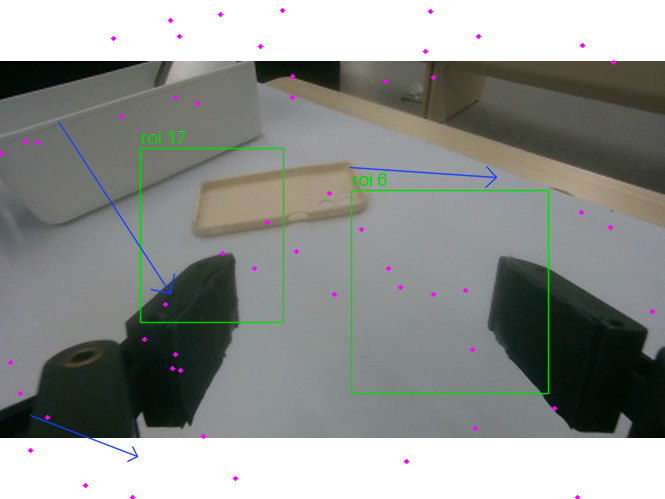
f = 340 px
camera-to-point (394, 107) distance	218.3cm
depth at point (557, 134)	180.2cm
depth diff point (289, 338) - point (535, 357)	15.7cm
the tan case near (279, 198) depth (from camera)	34.9cm
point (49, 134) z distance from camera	29.1cm
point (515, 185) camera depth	34.5cm
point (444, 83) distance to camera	180.3cm
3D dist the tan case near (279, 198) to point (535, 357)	29.8cm
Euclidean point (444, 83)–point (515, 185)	172.0cm
